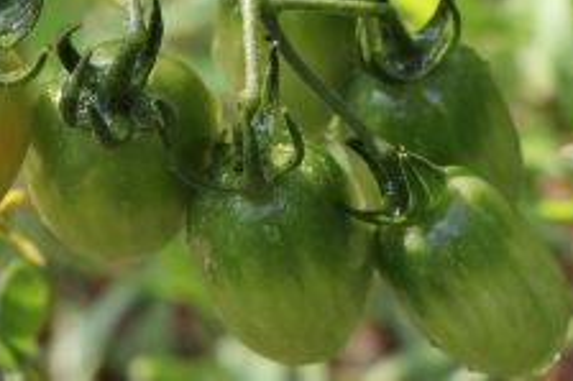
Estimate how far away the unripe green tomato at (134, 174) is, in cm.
41.9
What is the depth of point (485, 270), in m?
0.418
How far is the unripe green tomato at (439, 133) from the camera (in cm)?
43.5
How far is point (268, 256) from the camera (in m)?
0.412
